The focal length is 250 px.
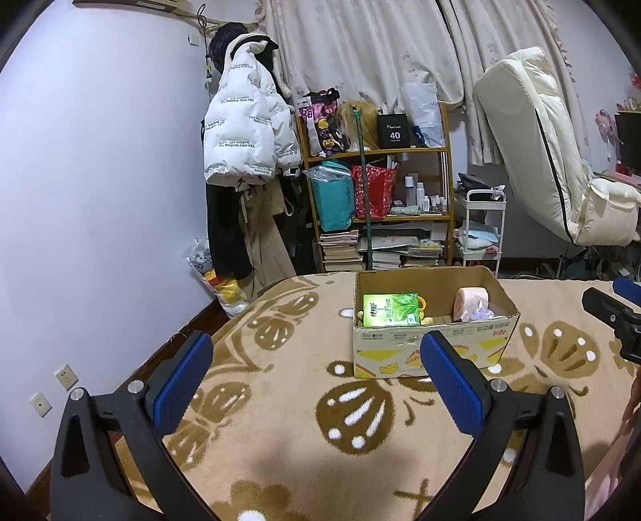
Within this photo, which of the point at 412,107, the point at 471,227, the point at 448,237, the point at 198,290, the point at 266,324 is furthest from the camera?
the point at 198,290

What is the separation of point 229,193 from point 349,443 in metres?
1.055

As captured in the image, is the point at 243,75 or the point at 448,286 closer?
the point at 448,286

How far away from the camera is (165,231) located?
1021 mm

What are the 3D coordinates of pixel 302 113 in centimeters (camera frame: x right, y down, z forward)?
(-7.0, -69.5, 101.0)

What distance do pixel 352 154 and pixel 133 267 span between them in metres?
1.115

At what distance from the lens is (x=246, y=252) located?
1.176m

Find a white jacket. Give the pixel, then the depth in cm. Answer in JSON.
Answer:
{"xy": [244, 128], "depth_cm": 79.8}

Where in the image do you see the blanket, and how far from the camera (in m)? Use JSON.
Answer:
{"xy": [281, 461], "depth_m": 0.230}

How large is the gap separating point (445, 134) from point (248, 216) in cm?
99.3

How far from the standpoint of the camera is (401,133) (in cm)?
96.9

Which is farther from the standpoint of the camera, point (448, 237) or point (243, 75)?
point (448, 237)

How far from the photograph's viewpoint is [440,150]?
0.925 metres

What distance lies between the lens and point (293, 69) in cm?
107.3

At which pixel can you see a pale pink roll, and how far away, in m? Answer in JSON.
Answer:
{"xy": [467, 299], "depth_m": 0.357}

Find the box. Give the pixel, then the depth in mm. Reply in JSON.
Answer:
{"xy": [394, 352], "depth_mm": 304}

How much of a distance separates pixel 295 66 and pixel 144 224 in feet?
3.775

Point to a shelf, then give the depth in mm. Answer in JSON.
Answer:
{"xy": [377, 151], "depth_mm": 1014}

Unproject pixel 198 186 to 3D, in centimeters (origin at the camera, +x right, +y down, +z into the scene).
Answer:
(-64.4, -40.8, 118.5)

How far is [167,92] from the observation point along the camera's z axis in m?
0.889

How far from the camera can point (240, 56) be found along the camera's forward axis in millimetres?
801

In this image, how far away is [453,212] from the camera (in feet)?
3.369
